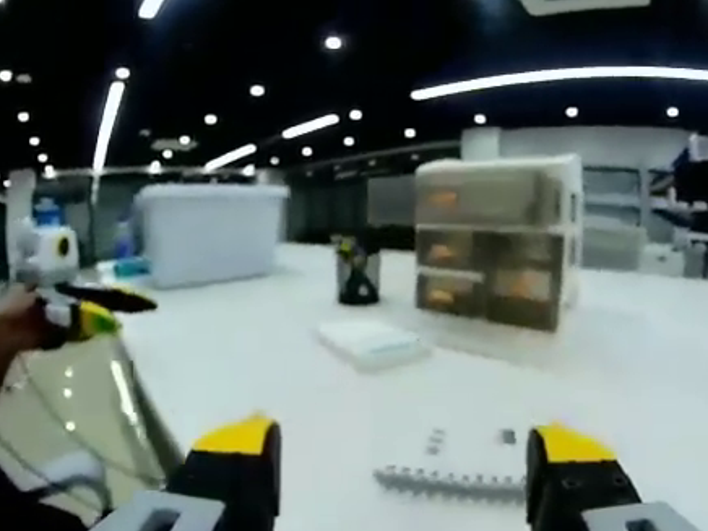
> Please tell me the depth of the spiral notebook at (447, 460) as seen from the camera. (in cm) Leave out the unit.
17.8
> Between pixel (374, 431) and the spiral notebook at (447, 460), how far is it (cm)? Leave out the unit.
6.9
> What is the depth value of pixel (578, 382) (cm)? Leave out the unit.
26.3
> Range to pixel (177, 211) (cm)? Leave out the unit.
73.5
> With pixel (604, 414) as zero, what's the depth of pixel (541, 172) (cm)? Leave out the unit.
16.4
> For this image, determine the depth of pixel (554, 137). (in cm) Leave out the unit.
452.4
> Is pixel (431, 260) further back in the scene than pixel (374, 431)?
yes
